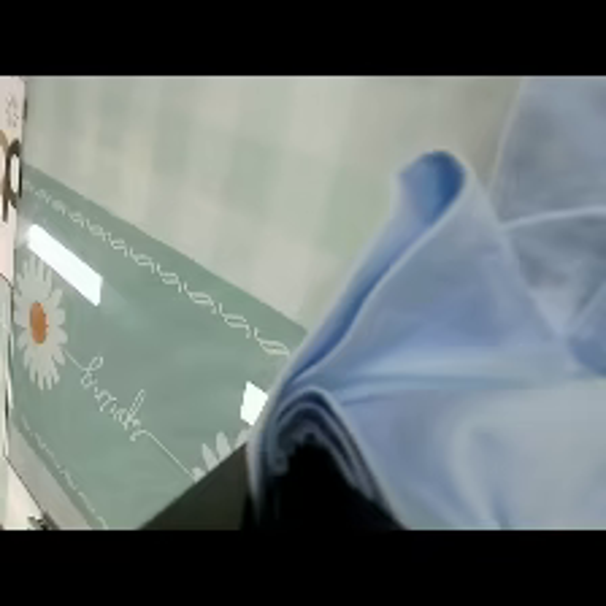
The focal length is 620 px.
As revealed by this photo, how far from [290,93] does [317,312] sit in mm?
108

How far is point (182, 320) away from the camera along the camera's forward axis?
0.400 m

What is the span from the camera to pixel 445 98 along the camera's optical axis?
23.8 cm

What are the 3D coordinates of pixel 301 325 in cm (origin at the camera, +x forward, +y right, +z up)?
(31.3, 1.9, 0.5)

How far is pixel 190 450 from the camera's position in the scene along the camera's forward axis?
0.409 m

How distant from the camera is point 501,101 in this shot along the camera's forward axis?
221mm

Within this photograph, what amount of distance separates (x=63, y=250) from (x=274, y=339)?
0.275m

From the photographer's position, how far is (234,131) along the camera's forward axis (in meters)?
0.338

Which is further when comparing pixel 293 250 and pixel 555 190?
pixel 293 250

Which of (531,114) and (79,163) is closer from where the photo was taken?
(531,114)

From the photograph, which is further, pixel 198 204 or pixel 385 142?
pixel 198 204

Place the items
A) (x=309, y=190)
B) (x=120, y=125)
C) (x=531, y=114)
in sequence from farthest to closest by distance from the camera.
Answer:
1. (x=120, y=125)
2. (x=309, y=190)
3. (x=531, y=114)

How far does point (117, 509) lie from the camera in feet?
1.644

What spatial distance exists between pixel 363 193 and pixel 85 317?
1.012 ft

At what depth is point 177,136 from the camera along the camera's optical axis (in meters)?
0.381

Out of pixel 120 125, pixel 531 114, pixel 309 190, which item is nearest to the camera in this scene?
pixel 531 114

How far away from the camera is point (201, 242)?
0.374 m

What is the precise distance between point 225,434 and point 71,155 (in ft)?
0.877

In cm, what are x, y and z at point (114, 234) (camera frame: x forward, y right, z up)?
(45.5, -10.9, 7.5)

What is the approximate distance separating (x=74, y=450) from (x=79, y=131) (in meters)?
0.272

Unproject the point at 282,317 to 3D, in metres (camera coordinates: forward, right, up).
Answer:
(0.323, 0.010, 0.010)

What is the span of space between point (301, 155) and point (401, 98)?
61 mm

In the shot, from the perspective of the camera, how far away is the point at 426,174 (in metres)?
0.247
